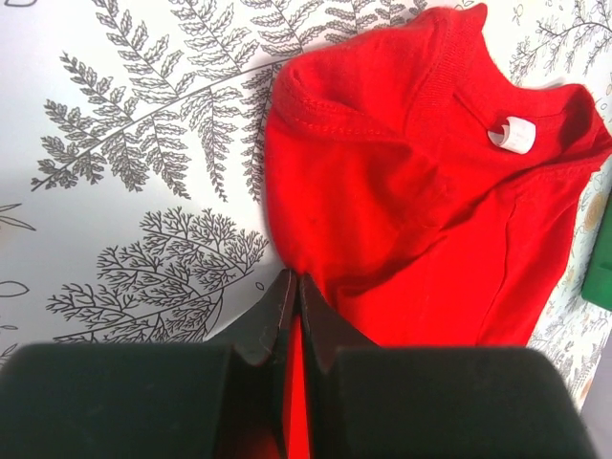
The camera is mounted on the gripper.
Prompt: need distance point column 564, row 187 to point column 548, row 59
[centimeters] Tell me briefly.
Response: Somewhere around 8 centimetres.

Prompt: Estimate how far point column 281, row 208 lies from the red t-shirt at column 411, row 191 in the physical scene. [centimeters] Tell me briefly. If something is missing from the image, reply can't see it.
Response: The distance is about 6 centimetres.

